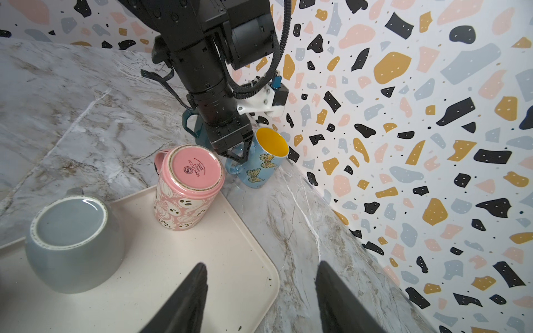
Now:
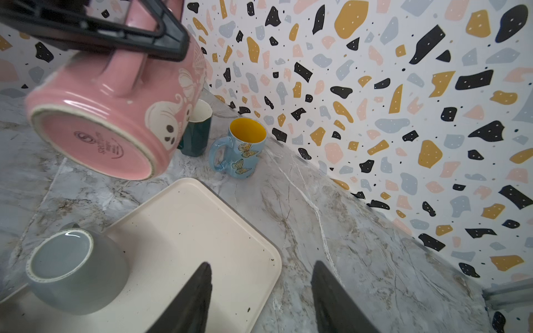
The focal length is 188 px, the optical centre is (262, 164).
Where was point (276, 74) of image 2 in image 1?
[304, 96]
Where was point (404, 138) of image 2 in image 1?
[414, 191]
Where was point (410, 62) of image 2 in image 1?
[437, 122]
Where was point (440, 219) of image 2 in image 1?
[431, 277]
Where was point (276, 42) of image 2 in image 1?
[313, 67]
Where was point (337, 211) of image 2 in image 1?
[336, 245]
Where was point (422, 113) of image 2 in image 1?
[437, 173]
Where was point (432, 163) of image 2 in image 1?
[435, 221]
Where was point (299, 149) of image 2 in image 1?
[308, 173]
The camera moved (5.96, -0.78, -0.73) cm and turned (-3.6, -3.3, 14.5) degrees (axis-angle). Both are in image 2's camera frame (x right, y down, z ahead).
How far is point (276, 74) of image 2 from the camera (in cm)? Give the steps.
Match in image 1: (304, 96)
Lens distortion: small, but non-square pixels can throw off triangulation
Depth ≈ 52.8 cm
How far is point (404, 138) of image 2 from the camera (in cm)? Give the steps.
Match in image 1: (414, 191)
Lens distortion: small
Corrected for the turn = (414, 191) rotated by (3.6, 3.3, -14.5) degrees = (433, 138)
Disparity in x = 433 - 404 = 29 px
Pixels from centre = 433 - 262 = 171 px
Depth = (focal length * move right - pixels from centre * move ahead) / disparity = (188 * 5.96 - 171 * (-0.73)) / 29 = (1120.48 - (-124.83)) / 29 = 1245.31 / 29 = 42.9 cm
